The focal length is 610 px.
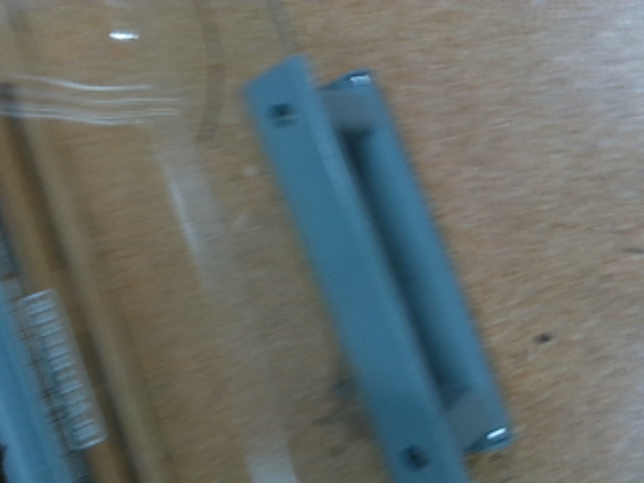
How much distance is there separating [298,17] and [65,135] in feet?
0.443

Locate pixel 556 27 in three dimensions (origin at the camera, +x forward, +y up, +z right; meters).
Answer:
(0.197, 0.068, 0.071)

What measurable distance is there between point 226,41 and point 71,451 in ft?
0.566

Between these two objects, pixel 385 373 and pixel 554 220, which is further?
pixel 554 220

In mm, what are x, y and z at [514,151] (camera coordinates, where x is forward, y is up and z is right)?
(207, 30, 61)

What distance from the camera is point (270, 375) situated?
266 millimetres

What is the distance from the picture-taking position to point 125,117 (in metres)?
0.279

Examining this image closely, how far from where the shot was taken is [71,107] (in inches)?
11.51

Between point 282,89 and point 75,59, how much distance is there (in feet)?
0.523

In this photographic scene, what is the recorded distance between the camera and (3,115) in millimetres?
279

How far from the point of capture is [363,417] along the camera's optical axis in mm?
248

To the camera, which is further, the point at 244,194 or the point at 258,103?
the point at 244,194

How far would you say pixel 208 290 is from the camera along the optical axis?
0.899ft

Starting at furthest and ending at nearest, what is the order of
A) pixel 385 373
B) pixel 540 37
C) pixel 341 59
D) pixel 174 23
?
pixel 174 23
pixel 341 59
pixel 540 37
pixel 385 373

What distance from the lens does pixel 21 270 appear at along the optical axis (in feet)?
0.849

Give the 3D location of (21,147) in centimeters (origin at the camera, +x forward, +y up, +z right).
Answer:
(28.2, 4.2, -14.1)

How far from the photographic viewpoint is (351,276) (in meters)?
0.172

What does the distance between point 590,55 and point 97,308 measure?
0.233m

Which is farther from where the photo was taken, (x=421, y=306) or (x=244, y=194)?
(x=244, y=194)

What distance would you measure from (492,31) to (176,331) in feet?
0.610

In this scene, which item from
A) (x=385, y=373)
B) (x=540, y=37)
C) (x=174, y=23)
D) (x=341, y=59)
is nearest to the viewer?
(x=385, y=373)

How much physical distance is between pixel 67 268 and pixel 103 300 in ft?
0.076

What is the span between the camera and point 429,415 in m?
0.167
